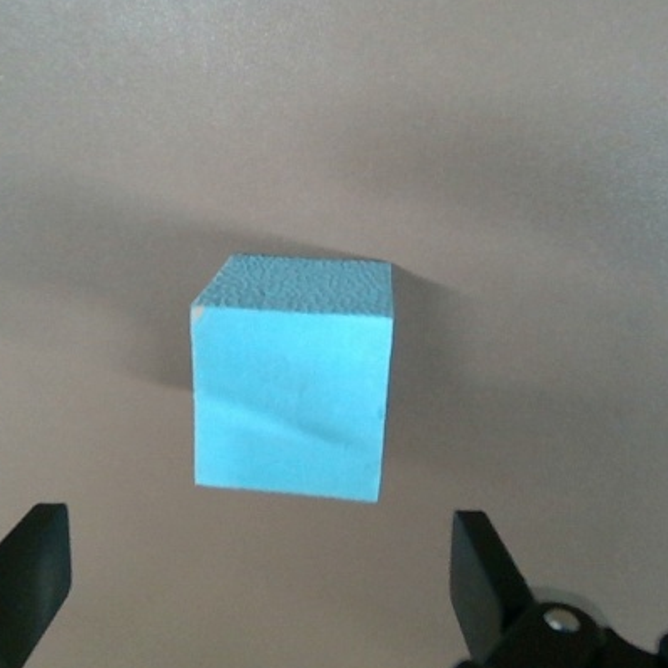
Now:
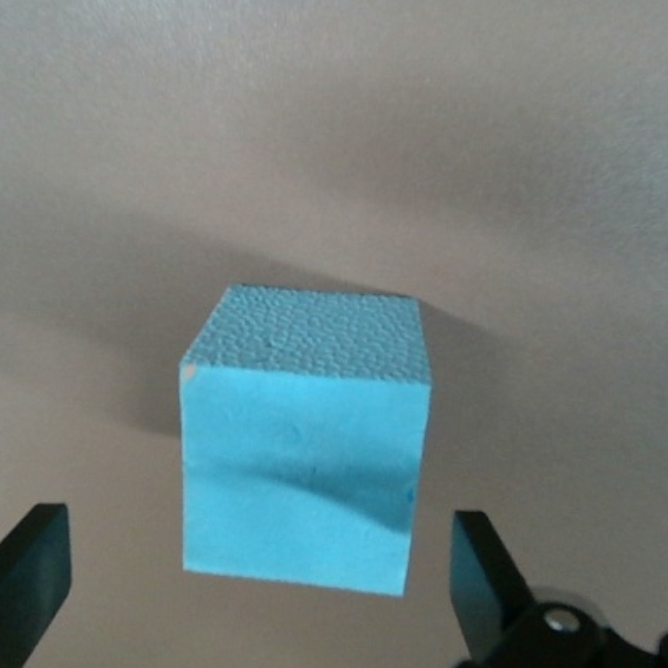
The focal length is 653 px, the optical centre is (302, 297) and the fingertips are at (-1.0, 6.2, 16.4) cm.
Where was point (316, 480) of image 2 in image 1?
[302, 402]
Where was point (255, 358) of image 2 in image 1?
[252, 302]
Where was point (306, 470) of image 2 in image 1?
[294, 394]
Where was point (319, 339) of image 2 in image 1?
[305, 290]
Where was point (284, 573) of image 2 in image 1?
[279, 484]
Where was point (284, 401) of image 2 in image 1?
[275, 335]
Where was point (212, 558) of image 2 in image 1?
[219, 472]
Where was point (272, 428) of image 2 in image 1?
[266, 358]
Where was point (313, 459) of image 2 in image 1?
[299, 384]
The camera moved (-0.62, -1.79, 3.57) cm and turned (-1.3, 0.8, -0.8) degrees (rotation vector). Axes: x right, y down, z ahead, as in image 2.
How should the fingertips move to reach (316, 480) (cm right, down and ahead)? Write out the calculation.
In image 1: (302, 402)
Lens distortion: small
With the camera's turn undone = (302, 402) rotated by (1.3, -0.8, 0.8) degrees = (292, 387)
Parallax in y = 387 − 480 = -93 px
Pixels from centre = 387 − 297 = 90 px
Depth = (focal length × move down − pixels from centre × move ahead) / parallax = (653 × (-1.79) − 90 × 3.57) / (-93) = (-1168.87 − 321.3) / (-93) = -1490.17 / (-93) = 16.0 cm
Right of the camera = (x − centre x) × depth / focal length = (316 − 302) × 16.0 / 653 = 0.3 cm
Down from the camera = (y − centre y) × depth / focal length = (480 − 297) × 16.0 / 653 = 4.5 cm
Offset = (right, down, depth) − fingertips = (0.3, 4.5, 16.0) − (-1.0, 6.2, 16.4) = (1.3, -1.7, -0.4) cm
If I closed now, would that point be between the fingertips? maybe
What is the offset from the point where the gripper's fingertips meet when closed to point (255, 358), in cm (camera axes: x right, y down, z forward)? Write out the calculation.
In image 1: (252, 302)
Lens distortion: small
With the camera's turn undone = (252, 302) rotated by (1.3, -0.8, 0.8) degrees = (243, 286)
Parallax in y = 286 − 358 = -72 px
Pixels from centre = 286 − 297 = -11 px
Depth = (focal length × move down − pixels from centre × move ahead) / parallax = (653 × (-1.79) − (-11) × 3.57) / (-72) = (-1168.87 − (-39.27)) / (-72) = -1129.6 / (-72) = 15.7 cm
Right of the camera = (x − centre x) × depth / focal length = (255 − 302) × 15.7 / 653 = -1.1 cm
Down from the camera = (y − centre y) × depth / focal length = (358 − 297) × 15.7 / 653 = 1.5 cm
Offset = (right, down, depth) − fingertips = (-1.1, 1.5, 15.7) − (-1.0, 6.2, 16.4) = (-0.1, -4.7, -0.7) cm
If I closed now, would that point be between the fingertips? no
